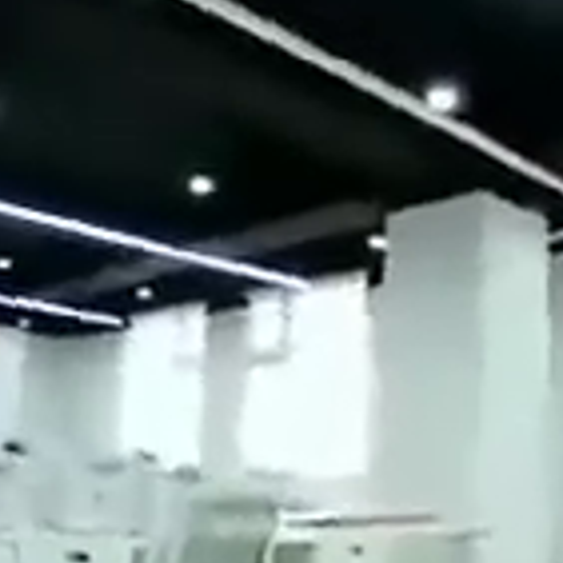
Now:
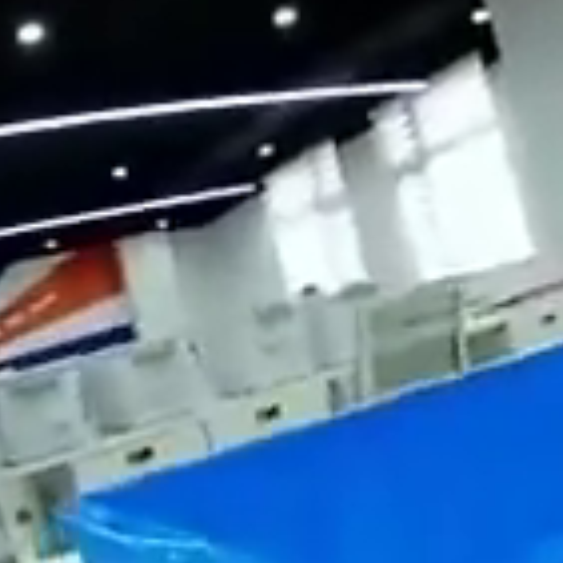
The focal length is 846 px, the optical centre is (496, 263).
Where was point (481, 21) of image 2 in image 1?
[376, 247]
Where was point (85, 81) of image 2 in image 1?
[2, 172]
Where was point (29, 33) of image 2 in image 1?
out of view
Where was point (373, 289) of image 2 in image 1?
[203, 475]
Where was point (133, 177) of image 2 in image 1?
[14, 272]
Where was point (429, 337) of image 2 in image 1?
[242, 533]
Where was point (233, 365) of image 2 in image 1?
[60, 503]
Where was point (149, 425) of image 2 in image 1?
out of view
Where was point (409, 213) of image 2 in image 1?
[257, 398]
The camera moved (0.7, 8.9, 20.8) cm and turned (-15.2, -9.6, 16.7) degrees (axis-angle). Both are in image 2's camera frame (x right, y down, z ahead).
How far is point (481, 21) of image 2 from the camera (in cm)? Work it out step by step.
In image 1: (376, 247)
Lens distortion: too large to triangulate
Depth by eye ~ 553.5 cm
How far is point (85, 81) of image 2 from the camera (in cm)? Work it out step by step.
In image 1: (2, 172)
Lens distortion: too large to triangulate
Depth by eye ~ 471.3 cm
